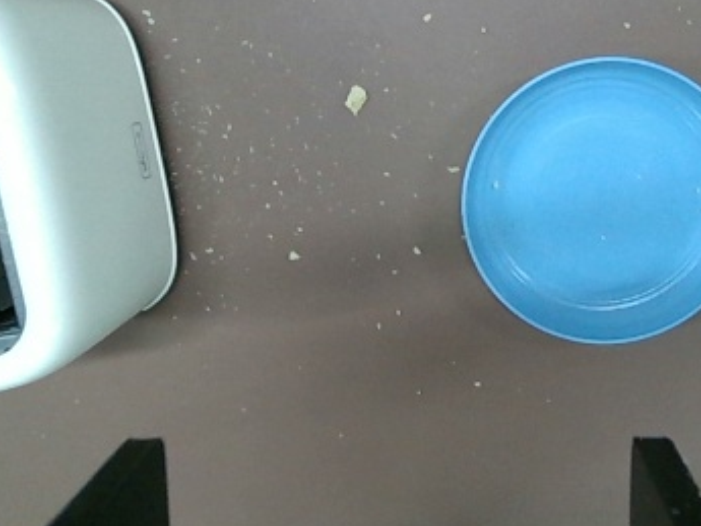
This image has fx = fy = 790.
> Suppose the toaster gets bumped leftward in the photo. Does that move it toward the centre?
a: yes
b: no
b
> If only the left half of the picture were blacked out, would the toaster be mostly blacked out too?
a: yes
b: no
a
